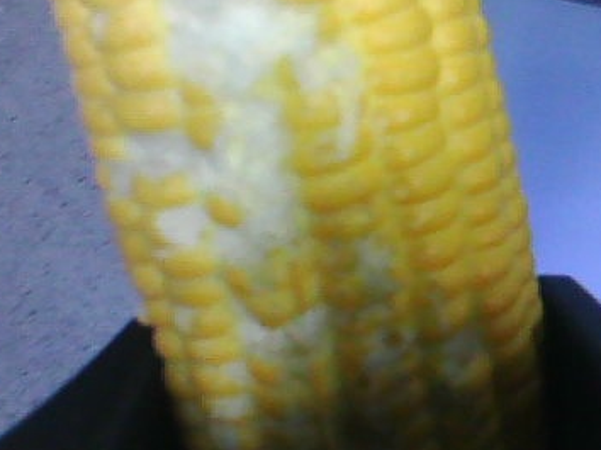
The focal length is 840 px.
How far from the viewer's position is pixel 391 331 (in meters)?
0.100

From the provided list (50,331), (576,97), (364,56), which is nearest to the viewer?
(364,56)

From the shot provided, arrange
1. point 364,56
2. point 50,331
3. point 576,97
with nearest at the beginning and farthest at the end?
point 364,56
point 50,331
point 576,97

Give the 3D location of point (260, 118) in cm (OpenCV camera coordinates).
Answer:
(-0.4, -1.2, 9.2)

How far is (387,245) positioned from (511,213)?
0.017 metres

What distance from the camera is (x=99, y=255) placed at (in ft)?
1.504

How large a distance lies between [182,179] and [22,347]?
1.221 ft

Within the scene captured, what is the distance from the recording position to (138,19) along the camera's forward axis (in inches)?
3.53

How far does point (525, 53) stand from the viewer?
64.8cm

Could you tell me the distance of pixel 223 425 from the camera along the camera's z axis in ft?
0.339

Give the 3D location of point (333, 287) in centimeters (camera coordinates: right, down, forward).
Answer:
(0.4, 0.7, 9.9)

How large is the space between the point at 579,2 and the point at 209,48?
53.8 centimetres

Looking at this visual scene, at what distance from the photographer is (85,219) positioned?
468 millimetres

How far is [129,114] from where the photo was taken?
95 millimetres

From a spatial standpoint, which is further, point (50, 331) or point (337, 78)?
point (50, 331)

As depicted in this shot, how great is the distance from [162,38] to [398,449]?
55 millimetres

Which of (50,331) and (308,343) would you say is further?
(50,331)

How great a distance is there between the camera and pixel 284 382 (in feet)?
0.333

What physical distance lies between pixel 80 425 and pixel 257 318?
2.2cm

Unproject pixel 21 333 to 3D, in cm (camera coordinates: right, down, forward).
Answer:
(-13.9, 5.3, 44.4)

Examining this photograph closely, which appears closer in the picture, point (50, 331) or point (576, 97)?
point (50, 331)

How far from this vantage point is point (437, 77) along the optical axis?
0.093 meters

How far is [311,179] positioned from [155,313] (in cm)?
2.7
